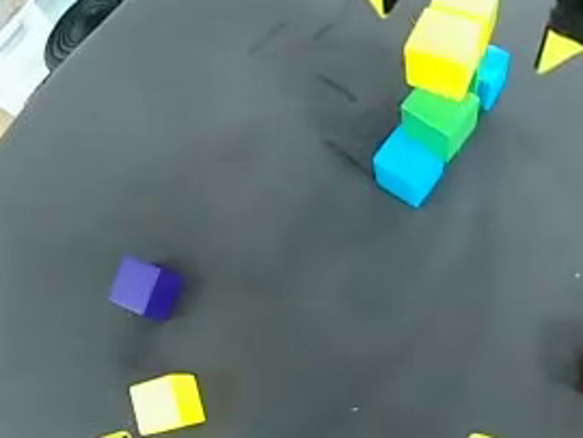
**Question:** Find the depth of the purple cube at pixel 143,290. Measure in centimeters. Just the number.
**Answer:** 26.1

**Question:** Point 57,411 is how far from the camera in centimeters? Just the number.
**Answer:** 28.4

**Question:** How far does the camera sit from point 223,234 in centimeters? Just the number.
**Answer:** 29.0

